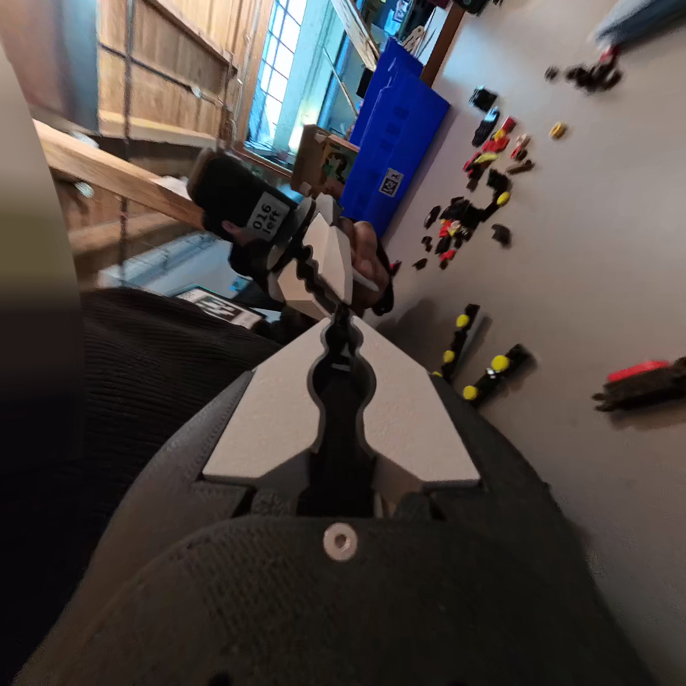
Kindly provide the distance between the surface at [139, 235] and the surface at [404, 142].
roughly 469.5 cm
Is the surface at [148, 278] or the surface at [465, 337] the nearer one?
The surface at [465, 337] is closer to the camera.
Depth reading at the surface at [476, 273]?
I'd estimate 21.0 cm.
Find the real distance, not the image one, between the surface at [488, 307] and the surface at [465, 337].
Looks like 2.4 cm.
